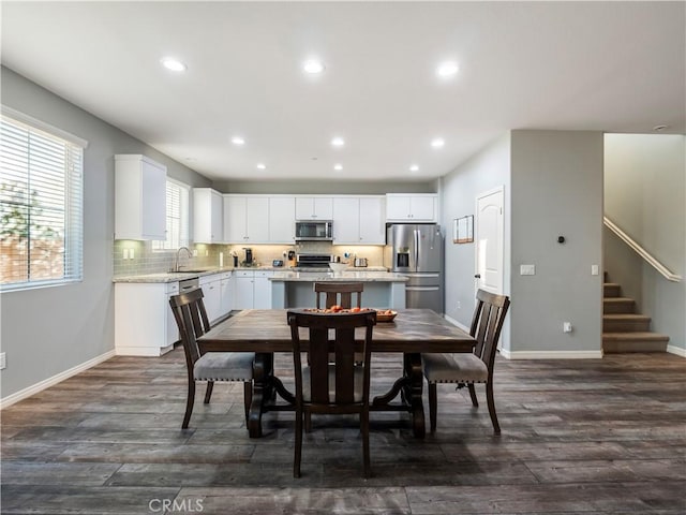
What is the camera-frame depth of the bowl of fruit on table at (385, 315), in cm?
268.6
